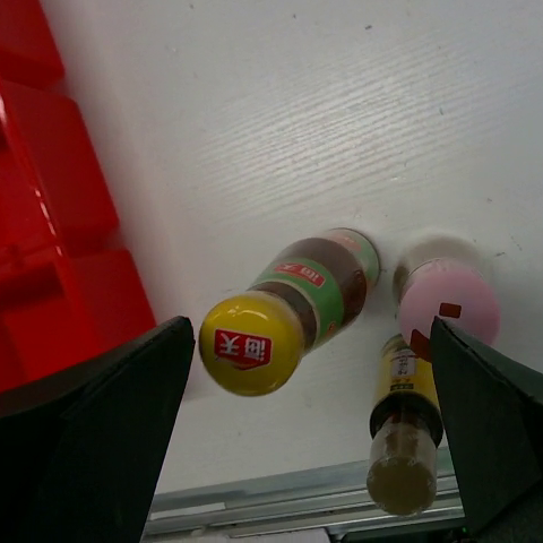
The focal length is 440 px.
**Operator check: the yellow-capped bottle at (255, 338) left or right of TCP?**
Easy: left.

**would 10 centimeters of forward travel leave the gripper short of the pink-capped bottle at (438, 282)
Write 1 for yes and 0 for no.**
0

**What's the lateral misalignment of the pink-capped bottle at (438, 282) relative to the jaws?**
Looks like 5.6 centimeters to the right.

